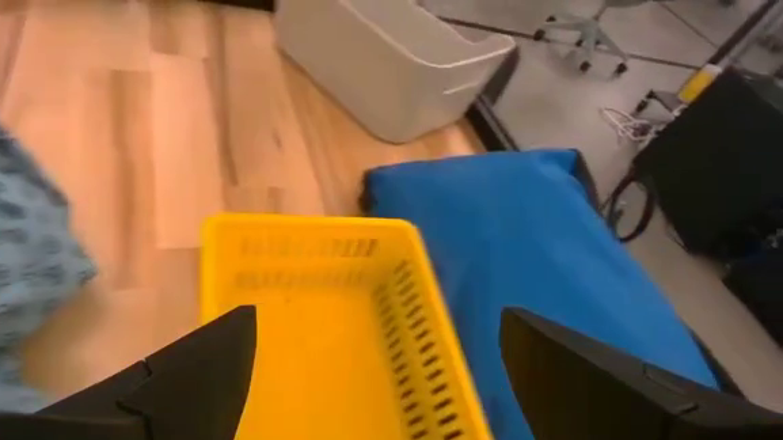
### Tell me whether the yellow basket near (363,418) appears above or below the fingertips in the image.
below

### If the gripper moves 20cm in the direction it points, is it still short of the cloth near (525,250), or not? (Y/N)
N

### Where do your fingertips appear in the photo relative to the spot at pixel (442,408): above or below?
above

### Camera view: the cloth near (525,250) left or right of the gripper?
right

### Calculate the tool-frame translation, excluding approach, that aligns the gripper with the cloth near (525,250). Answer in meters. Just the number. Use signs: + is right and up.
[0.089, -0.031]

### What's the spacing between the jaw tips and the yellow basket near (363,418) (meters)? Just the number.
0.137

